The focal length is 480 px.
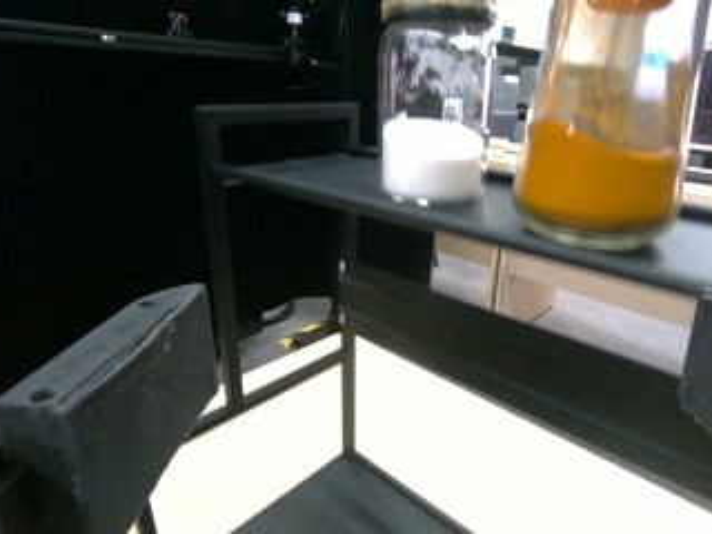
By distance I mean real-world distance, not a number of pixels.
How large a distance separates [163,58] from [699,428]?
1295 millimetres

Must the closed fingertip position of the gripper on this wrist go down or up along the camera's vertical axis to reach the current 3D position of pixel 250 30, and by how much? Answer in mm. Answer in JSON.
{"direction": "up", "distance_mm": 657}

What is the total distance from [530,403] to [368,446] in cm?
26.5

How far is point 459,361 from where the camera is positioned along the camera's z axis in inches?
13.22

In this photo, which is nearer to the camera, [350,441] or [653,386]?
[653,386]

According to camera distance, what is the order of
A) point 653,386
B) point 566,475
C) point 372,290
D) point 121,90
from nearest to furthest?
point 653,386 < point 372,290 < point 566,475 < point 121,90

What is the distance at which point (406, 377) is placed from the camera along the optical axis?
2.123ft

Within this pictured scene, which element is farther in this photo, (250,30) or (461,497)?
(250,30)

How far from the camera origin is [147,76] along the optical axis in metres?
1.183

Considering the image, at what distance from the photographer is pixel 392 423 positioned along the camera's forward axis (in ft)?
1.830

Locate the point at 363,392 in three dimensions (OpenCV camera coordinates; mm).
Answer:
(11, 160, 614)

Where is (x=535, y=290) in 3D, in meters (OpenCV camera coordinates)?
(0.887, 0.116, 2.319)

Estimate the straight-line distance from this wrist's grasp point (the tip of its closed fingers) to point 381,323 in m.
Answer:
0.278

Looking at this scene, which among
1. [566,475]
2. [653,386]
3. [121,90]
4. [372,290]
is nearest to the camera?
[653,386]

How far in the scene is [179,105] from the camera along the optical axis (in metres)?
1.242

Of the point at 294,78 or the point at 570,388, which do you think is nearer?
the point at 570,388

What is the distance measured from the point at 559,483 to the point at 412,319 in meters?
0.270

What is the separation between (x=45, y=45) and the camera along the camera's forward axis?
1046 millimetres

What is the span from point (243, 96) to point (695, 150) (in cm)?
161.5

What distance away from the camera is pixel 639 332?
2.128 m

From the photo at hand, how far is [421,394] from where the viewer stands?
0.613 metres

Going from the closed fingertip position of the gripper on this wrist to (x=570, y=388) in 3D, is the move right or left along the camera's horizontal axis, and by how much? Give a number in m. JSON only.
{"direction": "right", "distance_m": 0.109}

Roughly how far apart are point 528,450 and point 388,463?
0.518ft

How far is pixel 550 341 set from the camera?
0.278m

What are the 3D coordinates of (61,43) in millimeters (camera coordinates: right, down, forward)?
(-605, -462, 1050)

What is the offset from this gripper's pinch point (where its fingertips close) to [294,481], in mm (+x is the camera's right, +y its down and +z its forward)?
(-78, 200, 363)

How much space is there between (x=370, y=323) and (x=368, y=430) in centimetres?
20.4
